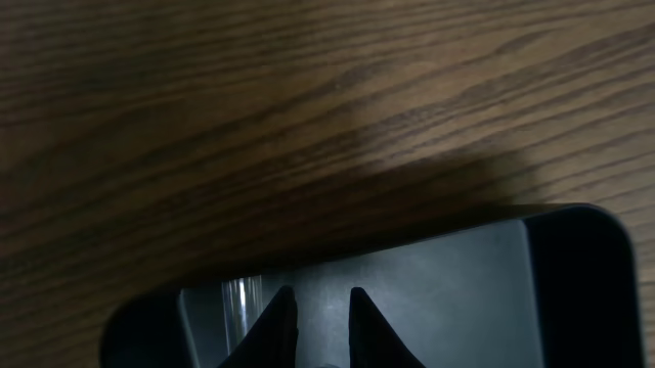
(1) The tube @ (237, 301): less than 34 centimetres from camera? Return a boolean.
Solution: true
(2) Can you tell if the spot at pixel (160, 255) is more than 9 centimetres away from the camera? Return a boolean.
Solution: true
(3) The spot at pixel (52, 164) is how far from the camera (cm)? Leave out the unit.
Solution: 14.4
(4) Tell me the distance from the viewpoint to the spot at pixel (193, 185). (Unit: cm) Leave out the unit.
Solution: 14.7
